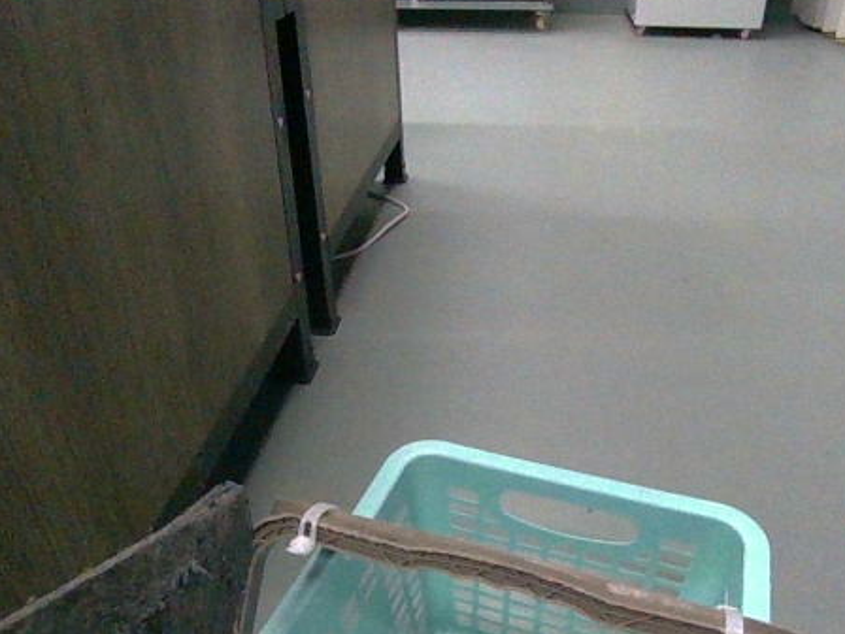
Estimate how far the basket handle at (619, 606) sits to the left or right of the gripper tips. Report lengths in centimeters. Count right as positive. 5.2
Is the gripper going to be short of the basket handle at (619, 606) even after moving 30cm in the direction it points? no
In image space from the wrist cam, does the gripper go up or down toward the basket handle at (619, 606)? down
